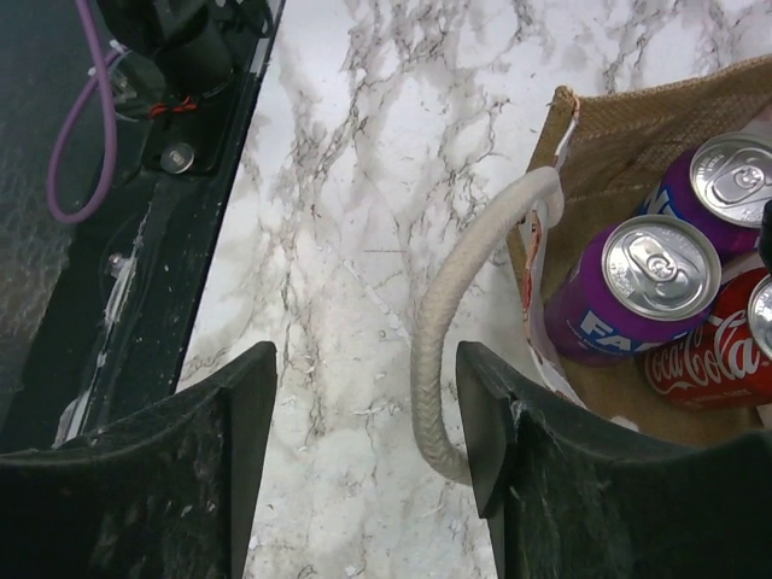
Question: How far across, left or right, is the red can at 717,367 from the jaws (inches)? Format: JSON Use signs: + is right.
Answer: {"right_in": 6.7}

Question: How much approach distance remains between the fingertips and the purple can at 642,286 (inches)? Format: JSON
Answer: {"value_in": 2.4}

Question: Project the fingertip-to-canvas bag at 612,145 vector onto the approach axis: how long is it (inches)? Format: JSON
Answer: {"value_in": 5.6}

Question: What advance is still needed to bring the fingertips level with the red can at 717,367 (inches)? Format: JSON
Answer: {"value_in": 1.4}

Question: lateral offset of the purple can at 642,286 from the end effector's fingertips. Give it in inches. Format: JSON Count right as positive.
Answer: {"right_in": 5.0}

